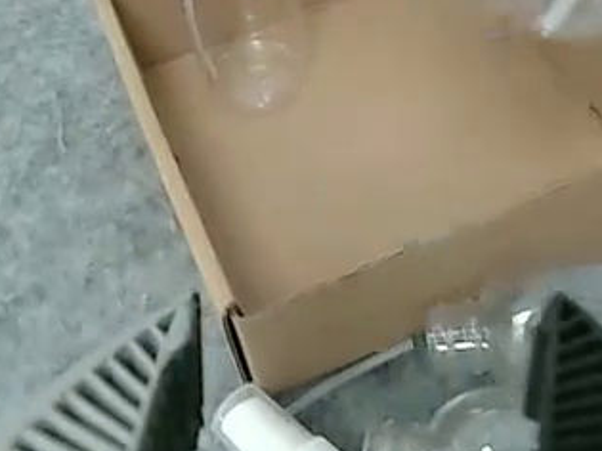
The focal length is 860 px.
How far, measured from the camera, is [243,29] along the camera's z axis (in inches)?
14.52

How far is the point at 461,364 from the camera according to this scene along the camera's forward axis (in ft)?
0.91

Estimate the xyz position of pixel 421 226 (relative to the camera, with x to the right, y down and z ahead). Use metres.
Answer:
(0.045, 0.000, 0.325)

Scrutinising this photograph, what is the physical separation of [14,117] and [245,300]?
0.15 metres

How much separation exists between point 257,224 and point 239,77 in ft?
0.25

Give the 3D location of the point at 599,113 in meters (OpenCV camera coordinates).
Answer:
(0.119, -0.045, 0.343)

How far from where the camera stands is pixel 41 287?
0.33 m

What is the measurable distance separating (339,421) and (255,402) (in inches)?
1.26

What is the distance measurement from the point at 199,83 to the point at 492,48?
5.11 inches

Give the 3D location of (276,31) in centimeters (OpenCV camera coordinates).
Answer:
(-1.1, -8.6, 37.5)

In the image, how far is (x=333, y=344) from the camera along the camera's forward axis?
27.7cm

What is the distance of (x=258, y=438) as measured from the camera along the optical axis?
0.25 m

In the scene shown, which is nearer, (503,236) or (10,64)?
(503,236)

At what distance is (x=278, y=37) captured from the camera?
377mm

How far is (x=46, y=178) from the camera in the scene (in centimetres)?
36.3

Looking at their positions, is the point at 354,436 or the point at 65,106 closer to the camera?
the point at 354,436

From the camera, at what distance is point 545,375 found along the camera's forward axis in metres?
0.11

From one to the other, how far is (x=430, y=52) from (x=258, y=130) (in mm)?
83

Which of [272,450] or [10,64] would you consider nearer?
[272,450]

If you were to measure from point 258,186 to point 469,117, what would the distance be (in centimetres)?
9.1

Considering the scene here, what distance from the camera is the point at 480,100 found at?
357 mm
